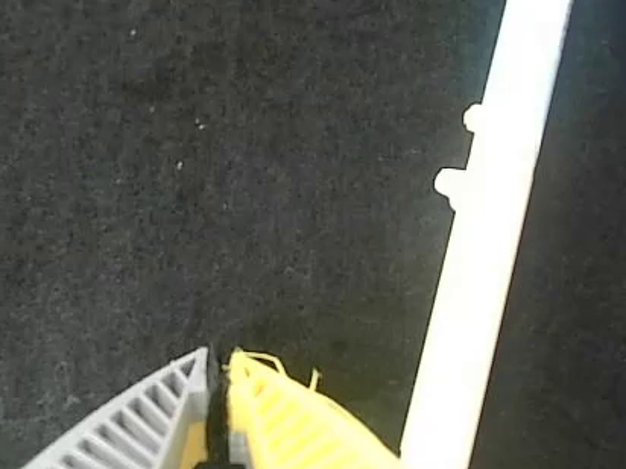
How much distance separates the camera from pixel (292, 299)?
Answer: 15.4 cm.
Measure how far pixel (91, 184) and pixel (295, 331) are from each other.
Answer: 5.7 cm.
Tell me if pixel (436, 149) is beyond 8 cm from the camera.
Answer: Yes.
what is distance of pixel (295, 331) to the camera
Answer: 15.4 cm.
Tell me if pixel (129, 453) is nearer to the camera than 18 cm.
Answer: Yes.
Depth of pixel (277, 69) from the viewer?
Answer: 15.8 cm.
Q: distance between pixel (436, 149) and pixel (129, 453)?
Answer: 9.5 cm.
